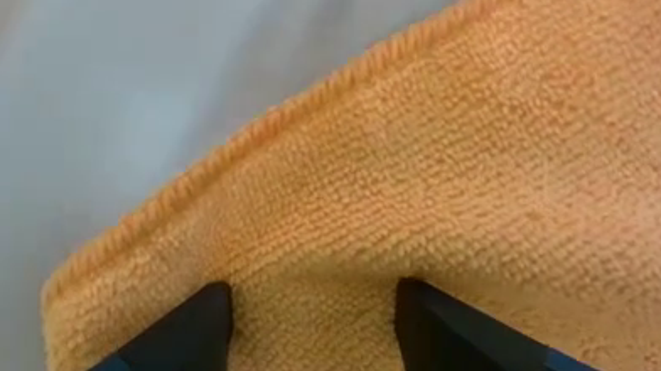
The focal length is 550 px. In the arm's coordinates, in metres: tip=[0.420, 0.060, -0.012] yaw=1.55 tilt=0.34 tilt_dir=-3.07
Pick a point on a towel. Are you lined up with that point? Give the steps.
Towel: at (312, 260)
Spot straight below the gripper: (308, 307)
Error right in the image ≈ 0.000 m
Error up in the image ≈ 0.010 m
Image right, in the arm's axes = (cos(yaw), sin(yaw)) = (cos(1.55), sin(1.55)) = (0.021, 1.000)
Image up, in the arm's axes = (-sin(yaw), cos(yaw)) = (-1.000, 0.021)
Move = error right × image right + error up × image up = 0.000 × (0.021, 1.000) + 0.010 × (-1.000, 0.021) = (-0.010, 0.000) m
Target = tip + move = (0.420, 0.060) + (-0.010, 0.000) = (0.410, 0.060) m
Distance to move = √((-0.010)² + 0.000²) = 0.010 m
Lined up (within 0.02 m)? 0.010 < 0.02, so yes
